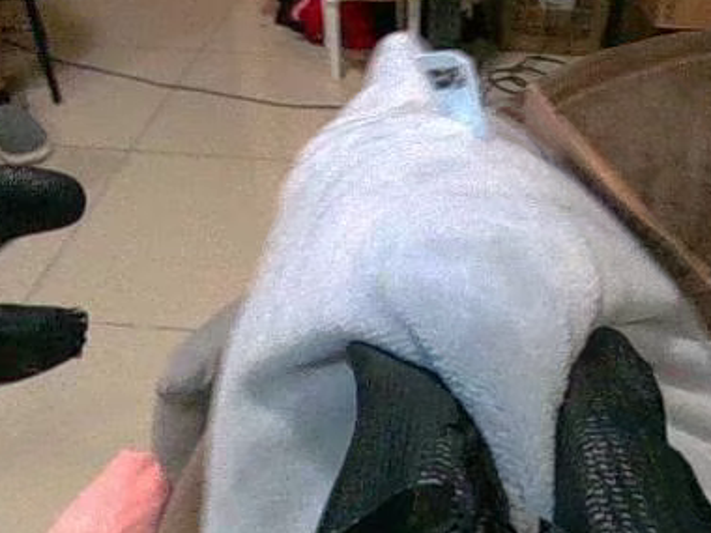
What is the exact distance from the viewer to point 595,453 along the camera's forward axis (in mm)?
63

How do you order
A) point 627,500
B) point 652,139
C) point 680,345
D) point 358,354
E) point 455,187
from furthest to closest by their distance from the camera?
point 652,139 > point 680,345 > point 455,187 > point 358,354 > point 627,500

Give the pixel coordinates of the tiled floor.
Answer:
(158,195)

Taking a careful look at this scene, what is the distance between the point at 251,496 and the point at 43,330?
136 mm

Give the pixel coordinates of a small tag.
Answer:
(449,86)

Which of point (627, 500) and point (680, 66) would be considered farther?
point (680, 66)

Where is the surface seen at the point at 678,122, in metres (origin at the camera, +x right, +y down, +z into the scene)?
(0.261, -0.117, 0.593)

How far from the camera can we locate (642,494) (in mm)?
59

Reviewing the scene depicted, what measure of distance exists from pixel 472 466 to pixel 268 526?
56 millimetres

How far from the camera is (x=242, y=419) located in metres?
0.116

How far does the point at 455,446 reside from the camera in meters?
0.064

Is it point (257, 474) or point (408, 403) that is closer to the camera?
point (408, 403)

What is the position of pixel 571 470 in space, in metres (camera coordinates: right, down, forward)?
(0.018, 0.018, 0.063)

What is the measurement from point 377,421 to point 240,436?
5.1cm

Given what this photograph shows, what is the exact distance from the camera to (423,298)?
78 mm

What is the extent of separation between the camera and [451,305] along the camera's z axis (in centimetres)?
7.5

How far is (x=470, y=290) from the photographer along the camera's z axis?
2.98 inches

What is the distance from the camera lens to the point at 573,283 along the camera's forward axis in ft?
0.264
